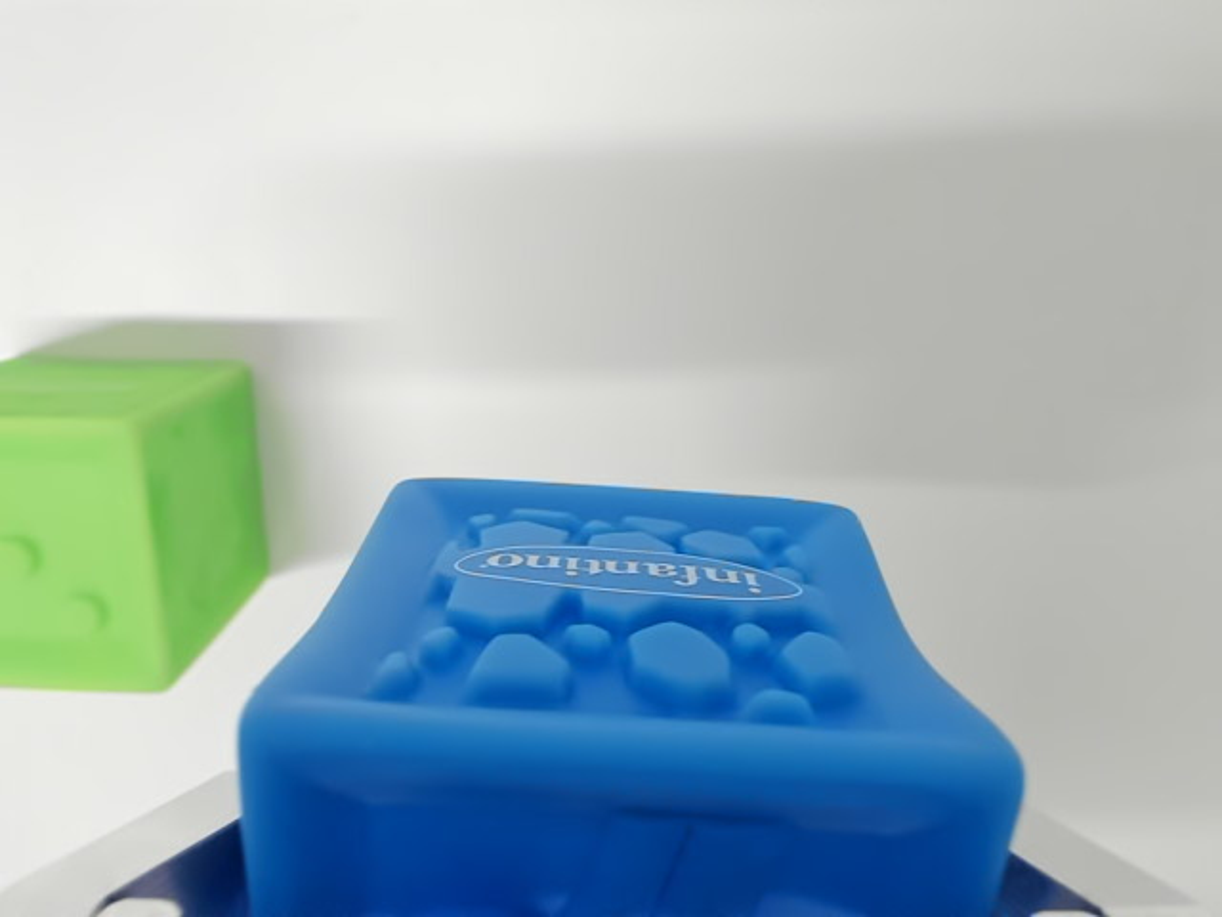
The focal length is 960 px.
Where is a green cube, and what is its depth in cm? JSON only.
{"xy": [134, 545], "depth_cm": 18.3}
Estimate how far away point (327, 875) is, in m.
0.073
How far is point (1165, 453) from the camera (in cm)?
22.7
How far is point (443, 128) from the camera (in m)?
0.208
